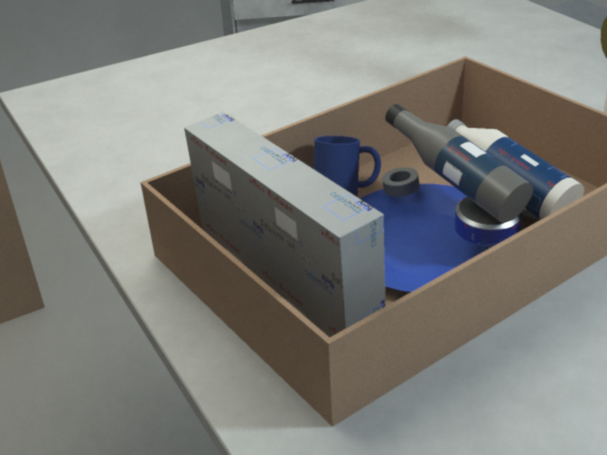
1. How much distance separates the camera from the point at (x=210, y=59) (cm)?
Roughly 170.0 cm.
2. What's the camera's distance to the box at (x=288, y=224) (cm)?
89.5 cm or so.
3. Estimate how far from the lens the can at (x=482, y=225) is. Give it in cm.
103.2 cm or so.
